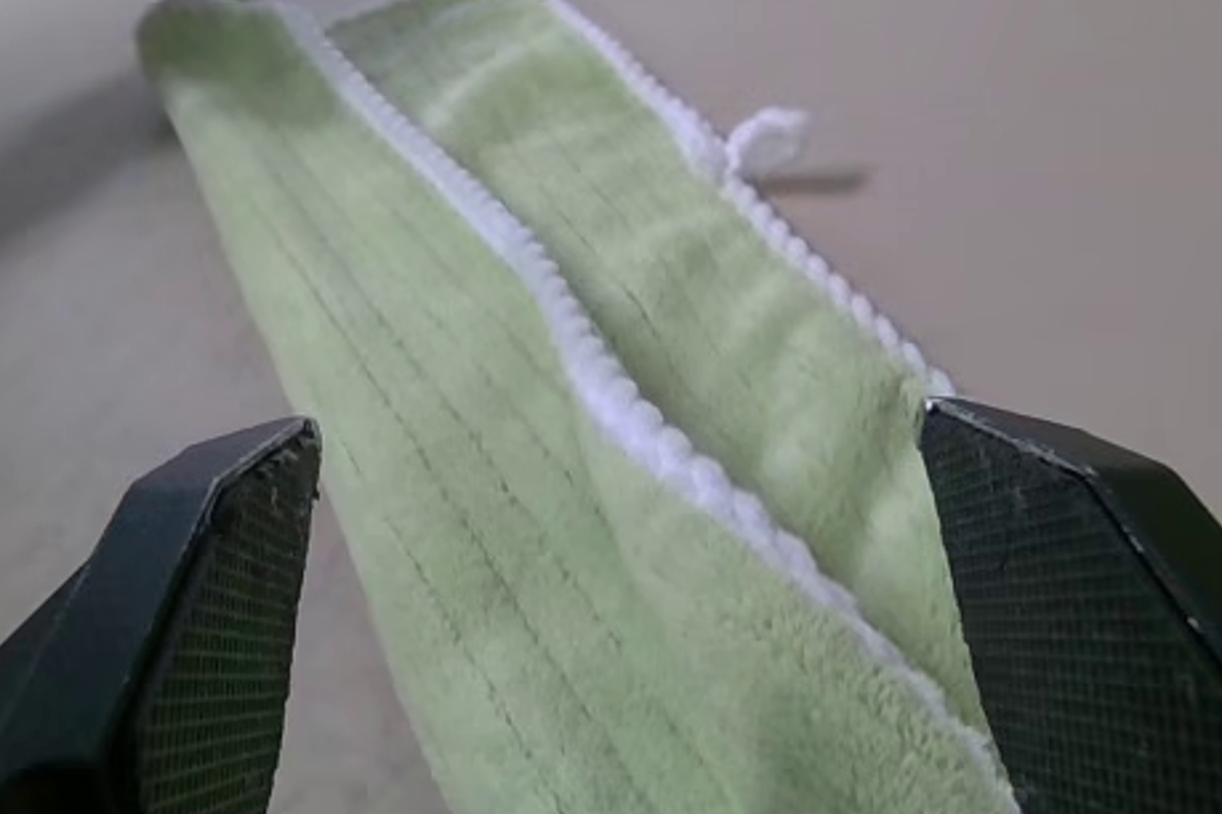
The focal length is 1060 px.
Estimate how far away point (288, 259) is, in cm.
30.0
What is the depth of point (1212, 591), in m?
0.064
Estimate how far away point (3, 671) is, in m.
0.062
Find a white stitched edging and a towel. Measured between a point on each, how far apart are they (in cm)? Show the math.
White stitched edging: at (557, 304), depth ≈ 25.0 cm
Towel: at (624, 472), depth ≈ 20.0 cm
Difference in the image plane ≈ 3.7 cm
Depth difference = 25.0 - 20.0 = 5.0 cm
Total distance = sqrt(difference in the image plane^2 + depth difference^2) = sqrt(3.7^2 + 5.0^2) = 6.2 cm
